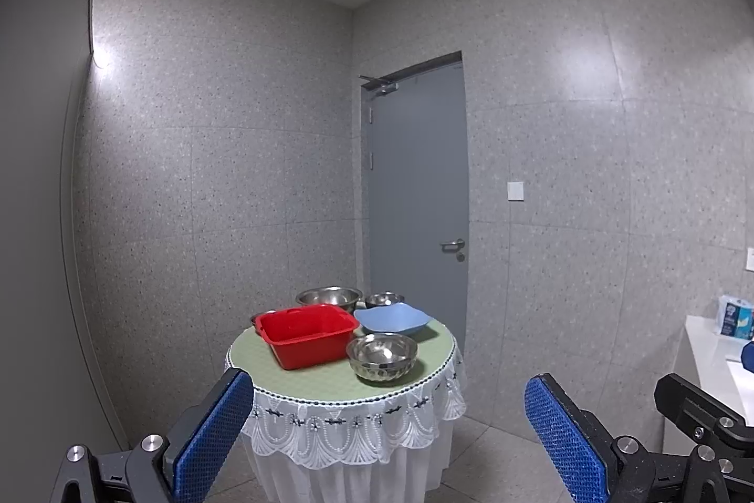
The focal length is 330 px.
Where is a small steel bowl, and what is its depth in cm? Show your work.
Location: (381, 357)
Edge pixels: (348, 357), (416, 357)
Size in the image = 416 - 348 = 68 px
Physical size ~ 14.2 cm
Distance = focal length * physical size / size in the image = 330 * 14.2 / 68 = 68.9 cm
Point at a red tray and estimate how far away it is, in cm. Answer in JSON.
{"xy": [317, 340], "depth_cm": 73.7}
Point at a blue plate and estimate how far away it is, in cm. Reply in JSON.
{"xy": [402, 319], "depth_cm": 89.8}
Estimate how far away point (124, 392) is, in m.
1.259
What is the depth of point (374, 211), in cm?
225.6
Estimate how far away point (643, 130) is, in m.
0.999
